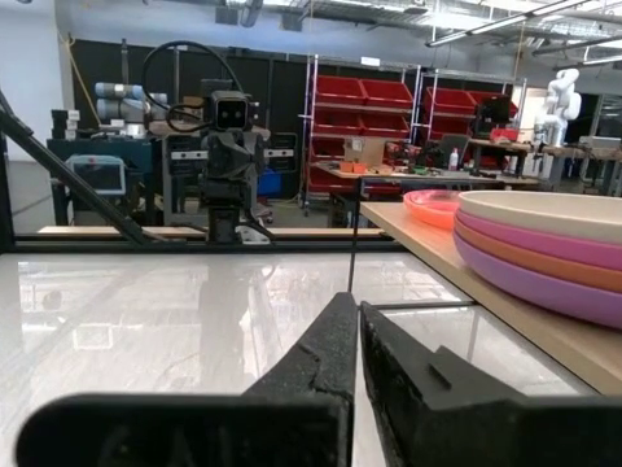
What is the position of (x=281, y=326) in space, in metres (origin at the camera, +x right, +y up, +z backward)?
(-0.035, -0.110, -0.500)

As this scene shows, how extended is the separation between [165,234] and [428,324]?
499mm

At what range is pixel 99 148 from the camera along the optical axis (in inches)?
91.99

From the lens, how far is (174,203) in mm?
2733

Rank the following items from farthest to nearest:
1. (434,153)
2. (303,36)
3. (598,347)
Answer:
1. (303,36)
2. (434,153)
3. (598,347)

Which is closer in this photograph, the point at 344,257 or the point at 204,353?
the point at 204,353

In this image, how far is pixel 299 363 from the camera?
0.068 m

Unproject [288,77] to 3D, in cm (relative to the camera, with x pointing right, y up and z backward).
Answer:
(-21.4, 146.7, -394.4)

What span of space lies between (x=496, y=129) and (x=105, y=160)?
342.9 centimetres

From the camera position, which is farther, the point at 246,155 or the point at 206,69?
the point at 206,69

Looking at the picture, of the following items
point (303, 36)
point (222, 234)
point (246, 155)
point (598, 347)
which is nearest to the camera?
point (598, 347)

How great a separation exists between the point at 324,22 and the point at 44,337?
4.853 m

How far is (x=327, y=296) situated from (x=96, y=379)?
1.022ft

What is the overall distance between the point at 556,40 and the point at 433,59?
142.2 cm

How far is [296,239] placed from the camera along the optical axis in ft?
2.682

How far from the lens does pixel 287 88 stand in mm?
3968

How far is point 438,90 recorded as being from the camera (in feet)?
13.867

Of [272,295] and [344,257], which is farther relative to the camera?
[344,257]

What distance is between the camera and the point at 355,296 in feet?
1.963

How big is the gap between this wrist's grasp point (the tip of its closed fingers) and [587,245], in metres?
0.145

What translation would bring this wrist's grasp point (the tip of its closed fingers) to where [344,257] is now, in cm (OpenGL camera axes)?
(5.0, -2.5, -65.9)

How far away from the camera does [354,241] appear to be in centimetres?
75.1

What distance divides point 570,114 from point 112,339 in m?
3.437

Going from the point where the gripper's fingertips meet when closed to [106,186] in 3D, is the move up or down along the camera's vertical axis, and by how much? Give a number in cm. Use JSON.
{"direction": "up", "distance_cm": 28.7}

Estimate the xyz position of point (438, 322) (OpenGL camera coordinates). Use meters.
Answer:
(0.163, -0.114, -0.537)

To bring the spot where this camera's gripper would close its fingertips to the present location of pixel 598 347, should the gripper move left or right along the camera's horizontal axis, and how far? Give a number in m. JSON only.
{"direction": "right", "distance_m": 0.126}

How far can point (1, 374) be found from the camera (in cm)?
37.2
